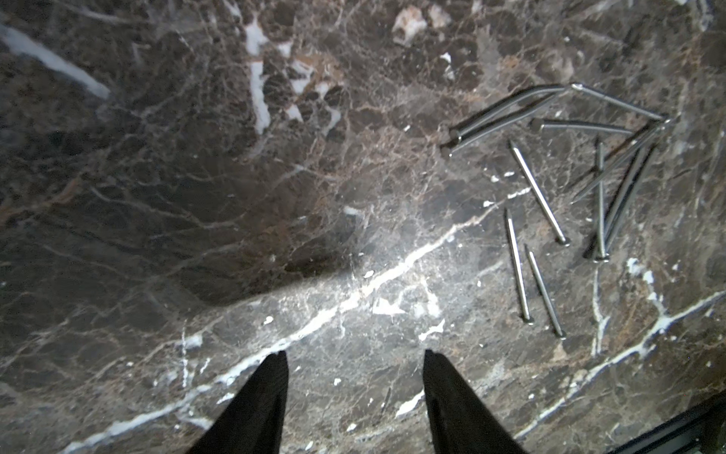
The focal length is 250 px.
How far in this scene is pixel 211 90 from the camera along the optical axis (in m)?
0.101

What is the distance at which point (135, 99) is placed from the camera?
9.6 centimetres

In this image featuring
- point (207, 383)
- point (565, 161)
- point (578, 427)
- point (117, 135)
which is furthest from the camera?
point (578, 427)

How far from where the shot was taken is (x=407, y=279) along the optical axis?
14.1 cm

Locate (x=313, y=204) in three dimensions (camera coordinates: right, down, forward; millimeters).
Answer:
(-20, -7, 121)

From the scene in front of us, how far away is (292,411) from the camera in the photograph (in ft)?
0.465

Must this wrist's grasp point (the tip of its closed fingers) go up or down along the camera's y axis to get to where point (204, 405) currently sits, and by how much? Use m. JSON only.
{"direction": "down", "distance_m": 0.037}

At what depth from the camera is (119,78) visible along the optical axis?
9.4 centimetres

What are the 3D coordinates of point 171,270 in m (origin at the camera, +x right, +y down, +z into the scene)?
(-0.081, 0.020, 0.112)

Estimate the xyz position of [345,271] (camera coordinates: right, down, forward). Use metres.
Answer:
(-0.006, 0.025, 0.132)

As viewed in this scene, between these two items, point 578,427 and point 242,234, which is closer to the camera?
point 242,234

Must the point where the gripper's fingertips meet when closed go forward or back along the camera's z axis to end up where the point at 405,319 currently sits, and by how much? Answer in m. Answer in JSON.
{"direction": "forward", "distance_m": 0.052}

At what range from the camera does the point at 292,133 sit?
0.367ft

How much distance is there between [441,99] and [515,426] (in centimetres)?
22.5

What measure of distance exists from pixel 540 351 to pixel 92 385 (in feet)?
0.846

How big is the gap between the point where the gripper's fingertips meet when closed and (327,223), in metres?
0.059

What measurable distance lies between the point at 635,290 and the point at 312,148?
0.254 meters

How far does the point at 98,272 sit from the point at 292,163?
9.0 centimetres

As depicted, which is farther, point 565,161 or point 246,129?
point 565,161

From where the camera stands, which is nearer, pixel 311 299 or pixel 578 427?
pixel 311 299

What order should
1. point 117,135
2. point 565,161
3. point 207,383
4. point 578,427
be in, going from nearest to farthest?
point 117,135 < point 207,383 < point 565,161 < point 578,427

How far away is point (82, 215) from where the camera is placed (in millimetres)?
100

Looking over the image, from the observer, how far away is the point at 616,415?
0.220 metres

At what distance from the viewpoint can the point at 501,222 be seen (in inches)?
5.85

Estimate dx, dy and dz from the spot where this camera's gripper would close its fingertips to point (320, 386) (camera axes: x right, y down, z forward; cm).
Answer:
(-2.1, 3.6, 4.7)

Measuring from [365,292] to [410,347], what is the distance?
1.82 inches

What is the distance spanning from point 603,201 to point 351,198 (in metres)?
0.168
